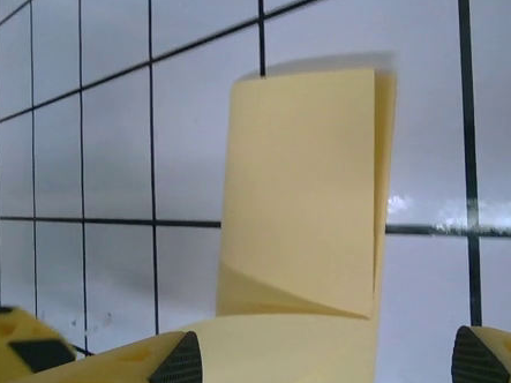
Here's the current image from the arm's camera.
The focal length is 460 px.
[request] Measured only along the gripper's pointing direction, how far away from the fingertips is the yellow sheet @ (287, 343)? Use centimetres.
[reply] 8.7 cm.
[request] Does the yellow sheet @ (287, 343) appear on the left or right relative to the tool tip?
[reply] Left.
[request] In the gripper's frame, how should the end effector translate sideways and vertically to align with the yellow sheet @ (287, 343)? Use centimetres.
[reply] Left: 1.6 cm, down: 8.6 cm.
